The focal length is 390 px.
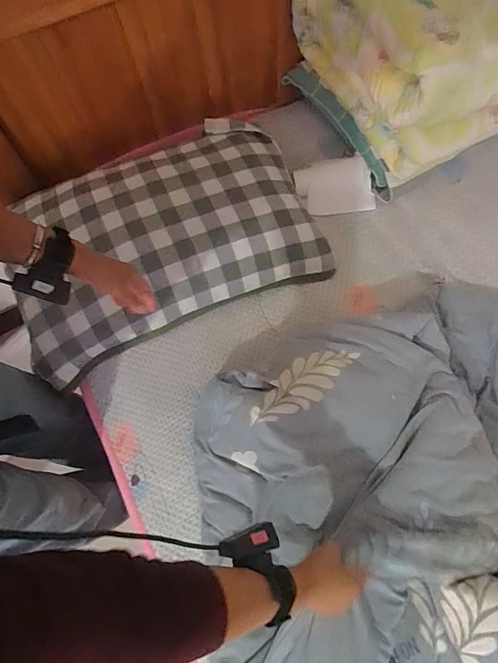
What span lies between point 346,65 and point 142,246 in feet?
1.989

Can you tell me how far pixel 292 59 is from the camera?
1037 millimetres

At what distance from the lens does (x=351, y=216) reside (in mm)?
939

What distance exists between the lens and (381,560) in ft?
1.706

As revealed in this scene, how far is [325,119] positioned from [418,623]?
1.070m

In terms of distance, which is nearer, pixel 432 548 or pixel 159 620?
pixel 159 620

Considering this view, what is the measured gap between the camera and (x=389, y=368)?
677 millimetres

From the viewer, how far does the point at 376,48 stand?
761 millimetres

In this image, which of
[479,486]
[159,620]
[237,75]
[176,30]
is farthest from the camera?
[237,75]

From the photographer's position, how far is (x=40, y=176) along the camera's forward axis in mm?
919

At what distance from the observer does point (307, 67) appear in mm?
996

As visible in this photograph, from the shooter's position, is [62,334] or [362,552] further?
[62,334]

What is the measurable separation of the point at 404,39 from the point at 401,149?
0.201m

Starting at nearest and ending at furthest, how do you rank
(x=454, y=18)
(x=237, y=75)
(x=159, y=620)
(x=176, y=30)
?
(x=159, y=620), (x=454, y=18), (x=176, y=30), (x=237, y=75)

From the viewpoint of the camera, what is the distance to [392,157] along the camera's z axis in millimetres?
884

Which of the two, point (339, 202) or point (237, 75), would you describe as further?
point (237, 75)

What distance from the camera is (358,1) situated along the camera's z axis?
744 mm

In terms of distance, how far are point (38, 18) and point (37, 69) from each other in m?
0.097

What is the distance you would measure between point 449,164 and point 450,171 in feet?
0.065

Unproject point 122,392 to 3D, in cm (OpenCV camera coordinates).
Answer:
(-26.5, 12.7, 81.9)

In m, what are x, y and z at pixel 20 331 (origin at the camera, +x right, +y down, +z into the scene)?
(-0.854, 0.000, 1.456)

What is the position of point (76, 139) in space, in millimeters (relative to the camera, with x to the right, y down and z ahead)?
(-416, -465, 936)

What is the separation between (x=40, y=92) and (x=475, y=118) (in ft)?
3.054
